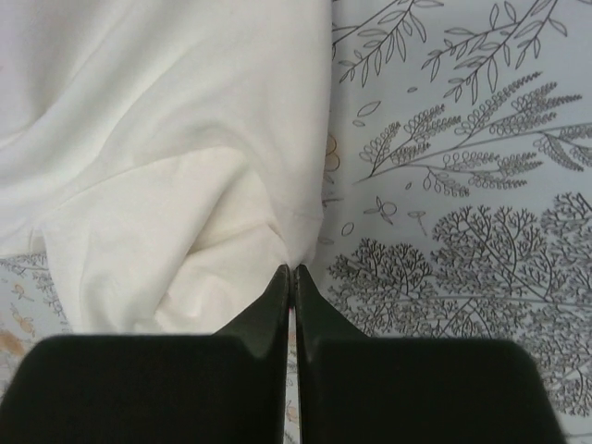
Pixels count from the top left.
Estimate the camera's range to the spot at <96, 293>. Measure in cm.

21.3

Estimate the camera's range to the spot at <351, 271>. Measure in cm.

16.4

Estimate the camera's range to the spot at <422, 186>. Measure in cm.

13.7

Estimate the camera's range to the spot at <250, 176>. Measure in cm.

15.8

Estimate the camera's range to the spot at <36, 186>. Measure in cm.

20.5

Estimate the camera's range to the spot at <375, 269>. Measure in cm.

16.0

